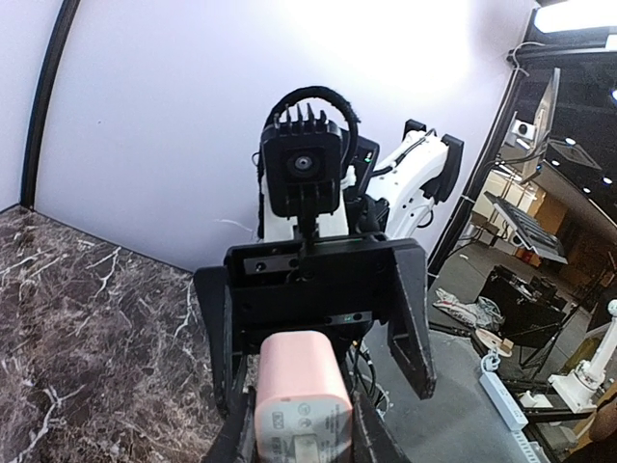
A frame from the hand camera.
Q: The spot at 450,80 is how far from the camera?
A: approx. 0.620 meters
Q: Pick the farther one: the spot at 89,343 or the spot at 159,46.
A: the spot at 159,46
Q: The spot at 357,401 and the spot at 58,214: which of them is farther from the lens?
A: the spot at 58,214
